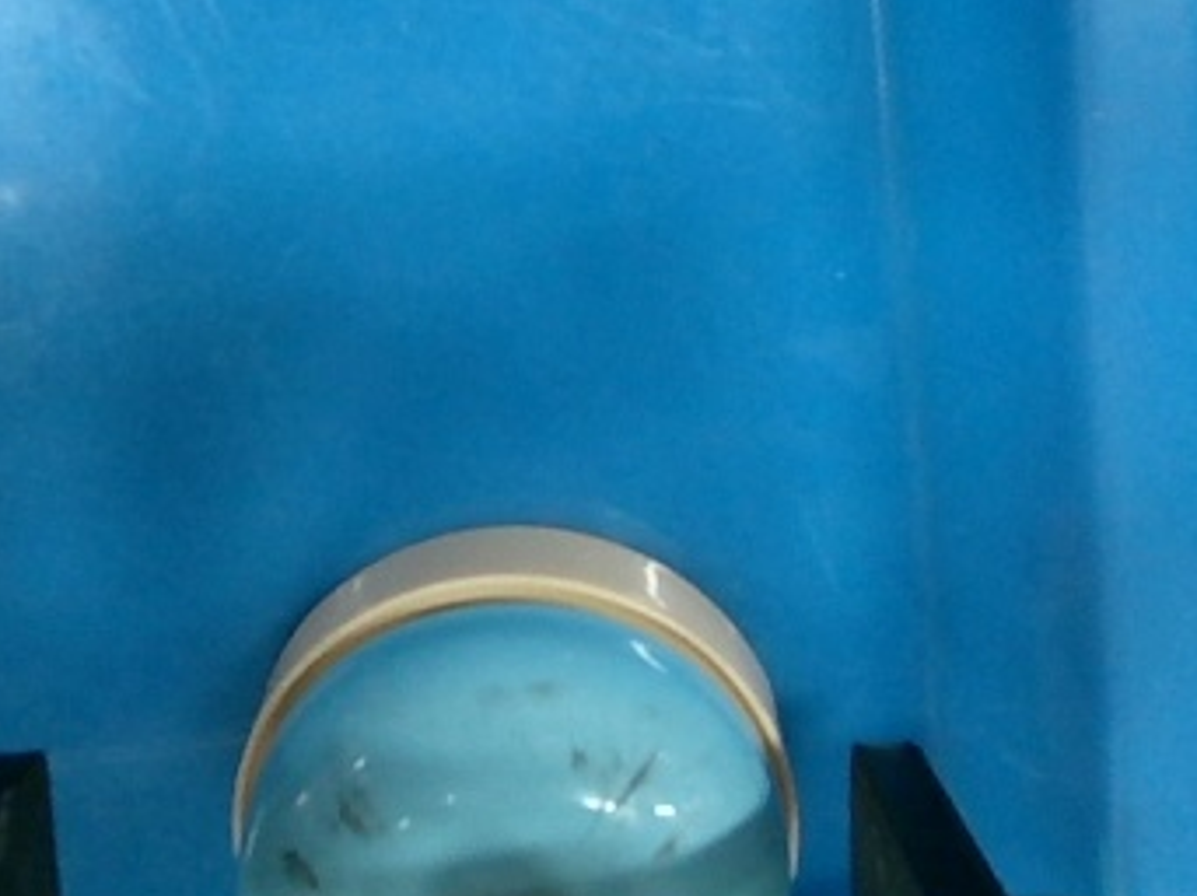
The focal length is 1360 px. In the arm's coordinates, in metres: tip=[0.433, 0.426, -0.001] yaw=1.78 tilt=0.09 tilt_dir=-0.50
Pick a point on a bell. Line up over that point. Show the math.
Bell: at (512, 817)
Going straight down, the gripper lands at: (450, 771)
Gap right in the image ≈ 0.009 m
Gap up in the image ≈ 0.014 m (as if seen from straight overhead; perspective puts the point's pixel below the landing spot)
Image right, in the arm's axes = (cos(yaw), sin(yaw)) = (cos(1.78), sin(1.78)) = (-0.208, 0.978)
Image up, in the arm's axes = (-sin(yaw), cos(yaw)) = (-0.978, -0.208)
Move = gap right * image right + gap up * image up = 0.009 * (-0.208, 0.978) + 0.014 * (-0.978, -0.208) = (-0.016, 0.006) m
Goal = tip + move = (0.433, 0.426) + (-0.016, 0.006) = (0.417, 0.432) m
Distance to move = sqrt((-0.016)^2 + 0.006^2) = 0.017 m
Lined up already (within 0.02 m)? 0.017 < 0.02, so yes
